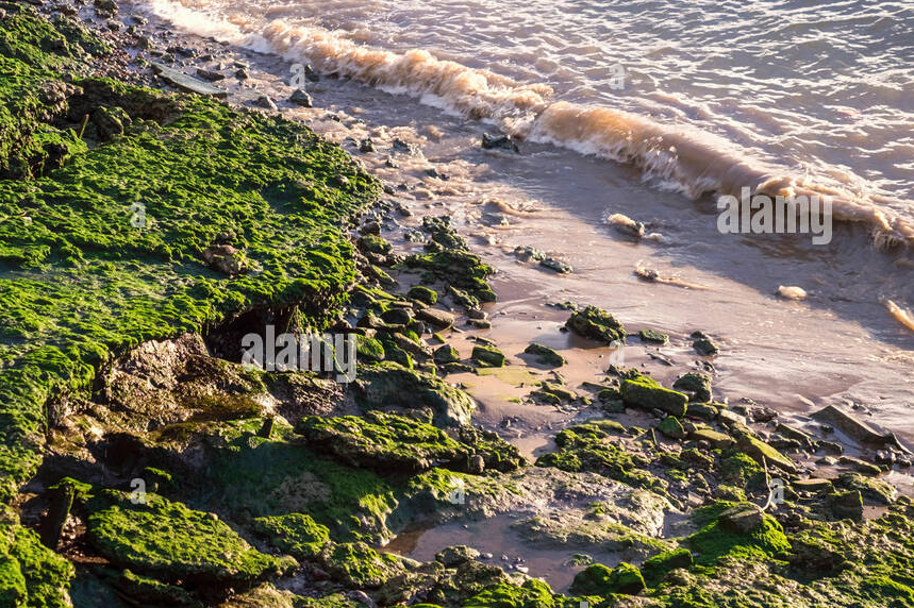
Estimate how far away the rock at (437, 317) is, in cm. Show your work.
Endpoints: (414, 311), (454, 324)
True span: about 34.5 cm
Span in pixels = sqrt((454 - 414)^2 + (324 - 311)^2) = 42 px
Focal length: about 1170 px
Depth = focal length * true span / span in pixels = 1170 * 34.5 / 42 = 961.1 cm
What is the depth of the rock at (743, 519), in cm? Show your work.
Endpoints: (717, 519), (764, 519)
True span: about 29.2 cm
Span in pixels = 764 - 717 = 47 px
Depth = focal length * true span / span in pixels = 1170 * 29.2 / 47 = 726.9 cm
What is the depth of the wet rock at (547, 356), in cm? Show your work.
Endpoints: (524, 349), (565, 362)
True span: about 35.4 cm
Span in pixels = sqrt((565 - 524)^2 + (362 - 349)^2) = 43 px
Depth = focal length * true span / span in pixels = 1170 * 35.4 / 43 = 963.2 cm
